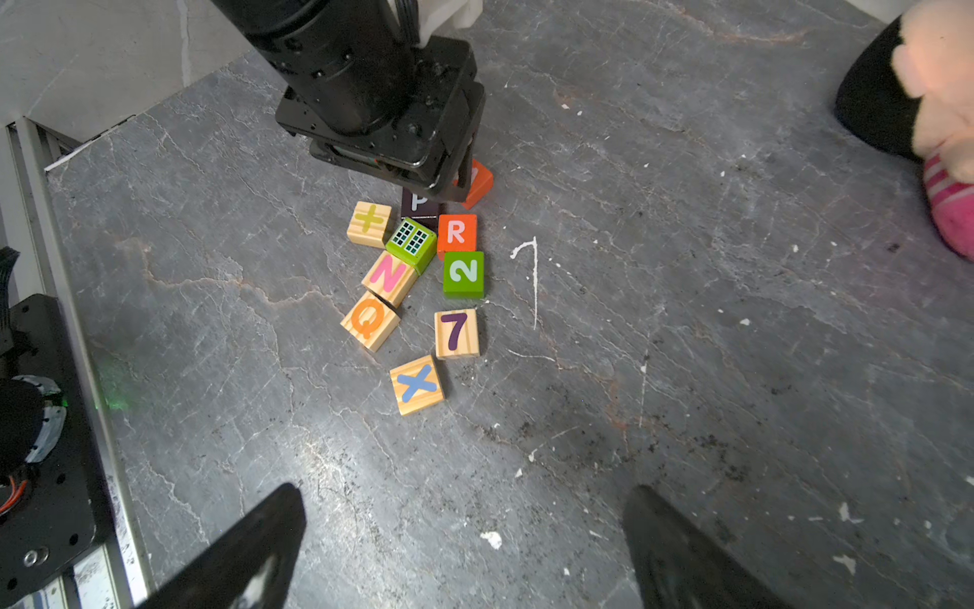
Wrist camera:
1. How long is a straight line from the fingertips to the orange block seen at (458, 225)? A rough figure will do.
19 cm
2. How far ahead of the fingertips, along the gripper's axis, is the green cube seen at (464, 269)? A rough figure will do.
17 cm
